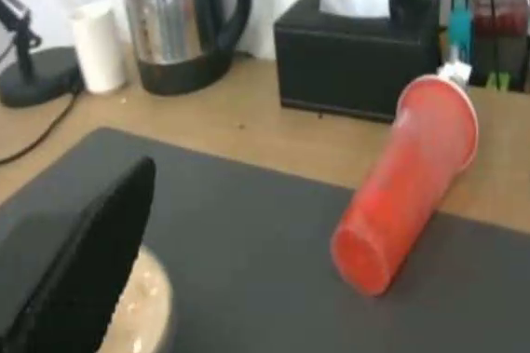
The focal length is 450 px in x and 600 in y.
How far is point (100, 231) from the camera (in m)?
0.093
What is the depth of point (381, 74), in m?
0.570
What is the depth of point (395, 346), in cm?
36.1
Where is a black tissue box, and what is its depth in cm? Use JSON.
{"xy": [340, 65], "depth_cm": 58.8}
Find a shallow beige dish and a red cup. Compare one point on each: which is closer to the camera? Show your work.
Shallow beige dish: pixel (135, 340), depth: about 32.1 cm
Red cup: pixel (433, 142), depth: about 43.0 cm
Compare the depths: 32.1 < 43.0
Closer to the camera: shallow beige dish
